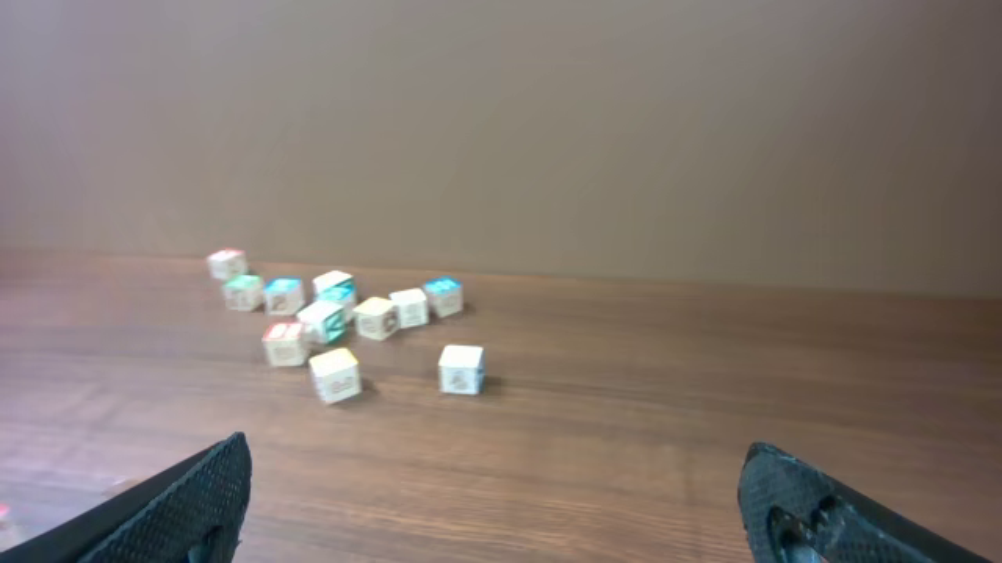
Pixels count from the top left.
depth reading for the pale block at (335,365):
408 mm
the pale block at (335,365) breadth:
33 mm
